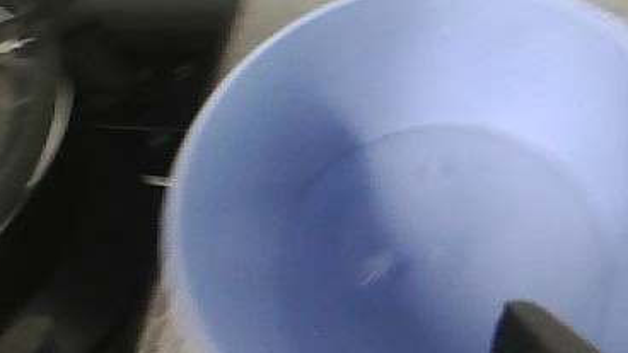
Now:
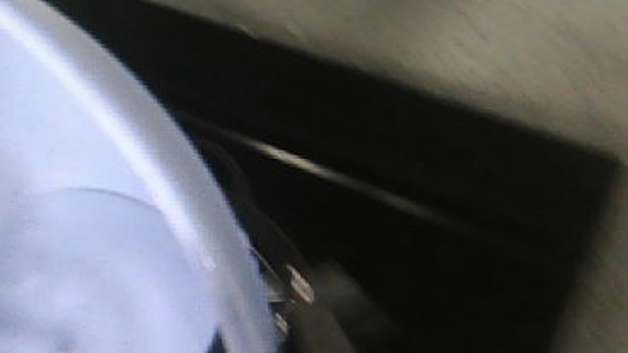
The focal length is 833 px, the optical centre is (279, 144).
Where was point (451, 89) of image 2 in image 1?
out of view
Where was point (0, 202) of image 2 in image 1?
out of view
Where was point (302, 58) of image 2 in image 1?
out of view
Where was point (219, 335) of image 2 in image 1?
on the gripper
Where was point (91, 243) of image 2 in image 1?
out of view
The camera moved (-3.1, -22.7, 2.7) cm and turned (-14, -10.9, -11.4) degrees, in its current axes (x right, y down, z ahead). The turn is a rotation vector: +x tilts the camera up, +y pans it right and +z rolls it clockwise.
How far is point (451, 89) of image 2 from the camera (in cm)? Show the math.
In image 1: out of view, so can't triangulate
Depth by eye: about 37.1 cm
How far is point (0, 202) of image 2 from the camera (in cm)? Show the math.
In image 1: out of view, so can't triangulate
Depth by eye: about 14.8 cm
